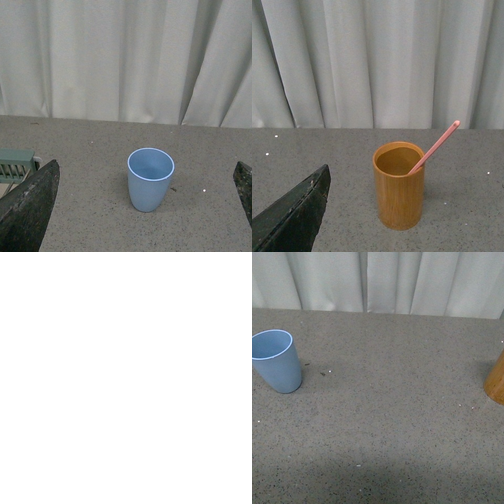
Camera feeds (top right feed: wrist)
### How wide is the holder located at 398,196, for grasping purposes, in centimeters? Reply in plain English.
Measured across, the holder located at 398,196 comes to 7.5 centimeters.

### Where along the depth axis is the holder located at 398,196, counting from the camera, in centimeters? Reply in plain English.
The holder located at 398,196 is at a depth of 33.3 centimeters.

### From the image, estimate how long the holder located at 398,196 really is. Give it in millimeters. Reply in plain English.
A ruler laid along the holder located at 398,196 would read about 148 millimeters.

